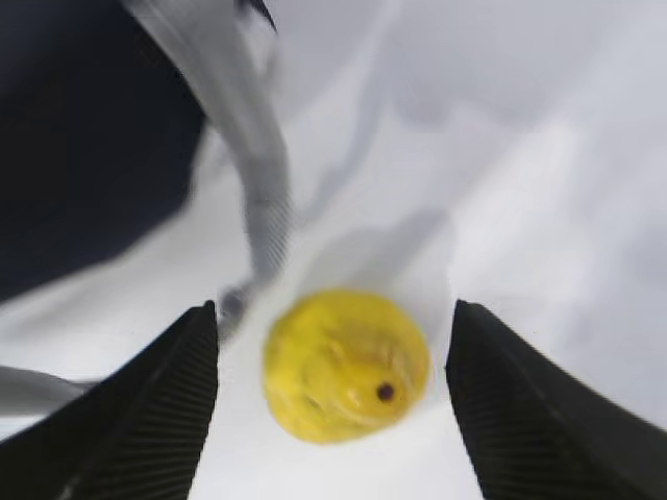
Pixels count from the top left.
1. Is it the surface at [102, 407] or the surface at [274, 469] that's farther from the camera?
surface at [274, 469]
2. I'd like the distance from the camera to the surface at [557, 283]. (Unit: mm) Digits only.
274
3. If I'm looking through this camera, how far away is the surface at [76, 284] in mm? Digits only.
295
